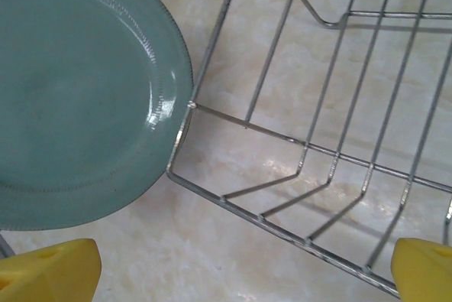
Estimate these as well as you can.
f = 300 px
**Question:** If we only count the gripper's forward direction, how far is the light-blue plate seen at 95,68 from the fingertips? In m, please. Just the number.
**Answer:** 0.187

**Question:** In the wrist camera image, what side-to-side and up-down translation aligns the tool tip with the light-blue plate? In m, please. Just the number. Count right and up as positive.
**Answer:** -0.126, 0.017

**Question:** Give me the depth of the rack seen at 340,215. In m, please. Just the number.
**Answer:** 0.230

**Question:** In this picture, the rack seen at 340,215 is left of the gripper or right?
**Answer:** right

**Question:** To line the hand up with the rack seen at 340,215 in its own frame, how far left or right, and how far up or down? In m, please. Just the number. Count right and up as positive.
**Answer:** 0.073, -0.080

